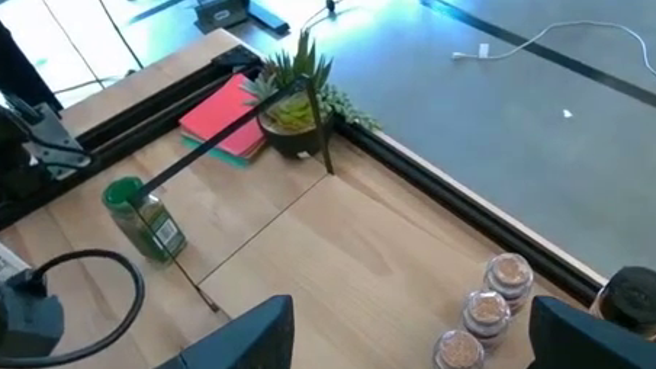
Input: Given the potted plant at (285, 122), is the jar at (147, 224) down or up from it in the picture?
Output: down
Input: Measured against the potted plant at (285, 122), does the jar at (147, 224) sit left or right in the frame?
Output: left
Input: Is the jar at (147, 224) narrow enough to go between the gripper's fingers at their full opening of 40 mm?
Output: no
